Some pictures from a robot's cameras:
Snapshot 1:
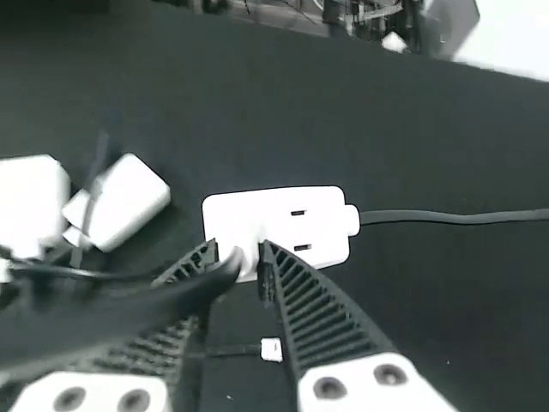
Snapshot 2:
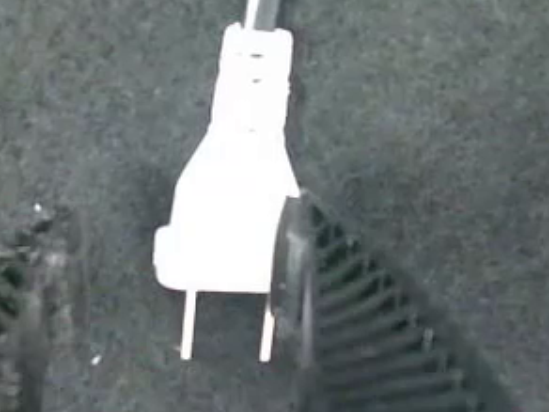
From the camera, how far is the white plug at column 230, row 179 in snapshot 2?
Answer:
It's about 12.1 cm away.
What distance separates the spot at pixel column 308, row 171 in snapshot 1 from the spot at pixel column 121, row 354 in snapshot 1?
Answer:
I get 18.0 cm.
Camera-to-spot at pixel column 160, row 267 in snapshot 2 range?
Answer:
I'd estimate 12.9 cm.
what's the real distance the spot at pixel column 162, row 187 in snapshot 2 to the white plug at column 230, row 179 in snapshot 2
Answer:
Somewhere around 1.3 cm.
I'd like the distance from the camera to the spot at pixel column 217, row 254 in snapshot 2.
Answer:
12.2 cm, roughly.
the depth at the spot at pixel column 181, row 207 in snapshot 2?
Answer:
12.3 cm or so.
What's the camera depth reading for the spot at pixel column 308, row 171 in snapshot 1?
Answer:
I'd estimate 24.6 cm.
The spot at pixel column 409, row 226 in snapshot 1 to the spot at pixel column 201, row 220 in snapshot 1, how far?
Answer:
About 12.5 cm.
